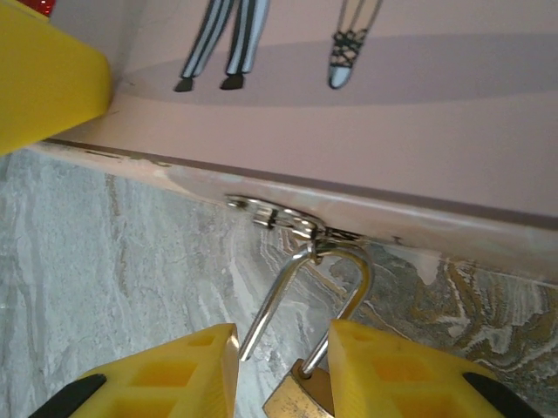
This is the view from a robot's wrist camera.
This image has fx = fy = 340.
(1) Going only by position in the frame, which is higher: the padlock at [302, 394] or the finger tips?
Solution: the finger tips
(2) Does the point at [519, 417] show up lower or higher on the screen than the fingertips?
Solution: lower
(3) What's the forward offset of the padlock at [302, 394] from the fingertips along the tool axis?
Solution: 0.006m
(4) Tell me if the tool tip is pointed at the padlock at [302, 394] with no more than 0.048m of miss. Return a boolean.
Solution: true
